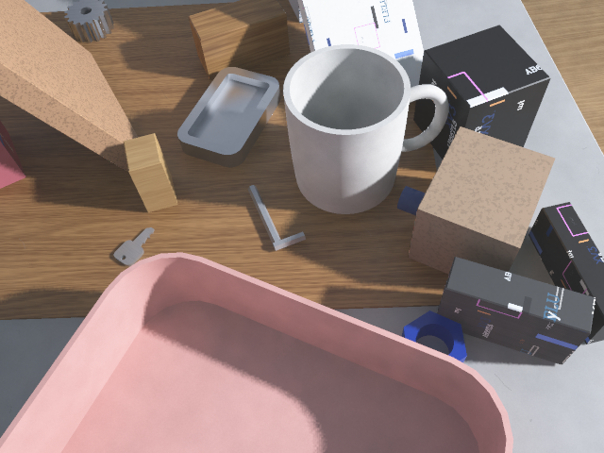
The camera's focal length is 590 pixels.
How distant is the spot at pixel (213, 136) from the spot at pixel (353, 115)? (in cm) 12.2 cm
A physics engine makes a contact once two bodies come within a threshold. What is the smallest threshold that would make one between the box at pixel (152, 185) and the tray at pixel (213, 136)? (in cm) 2.6 cm
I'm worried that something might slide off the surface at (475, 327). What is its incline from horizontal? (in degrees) 90 deg
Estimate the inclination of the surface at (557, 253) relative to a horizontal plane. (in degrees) 90 deg
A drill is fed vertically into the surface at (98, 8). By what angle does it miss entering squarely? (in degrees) 2 deg
